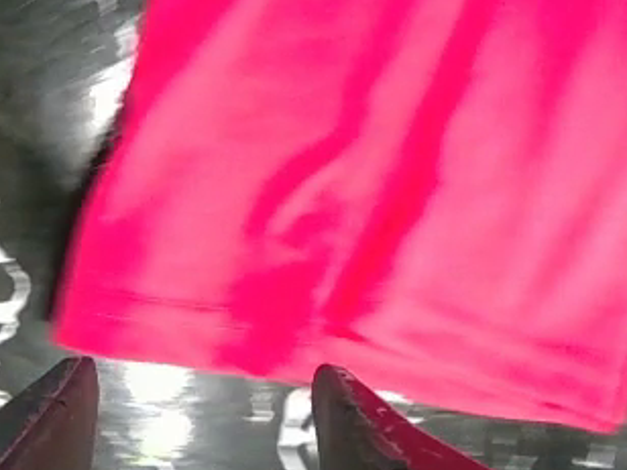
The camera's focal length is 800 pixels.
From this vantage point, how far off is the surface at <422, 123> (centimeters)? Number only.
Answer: 26.7
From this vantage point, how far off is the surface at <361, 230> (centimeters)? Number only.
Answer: 26.6
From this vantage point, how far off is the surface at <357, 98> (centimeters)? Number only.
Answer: 25.7
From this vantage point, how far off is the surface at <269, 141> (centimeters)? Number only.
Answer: 25.0
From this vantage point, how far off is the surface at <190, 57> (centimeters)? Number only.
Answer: 23.7
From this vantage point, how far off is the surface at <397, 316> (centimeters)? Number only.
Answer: 27.7
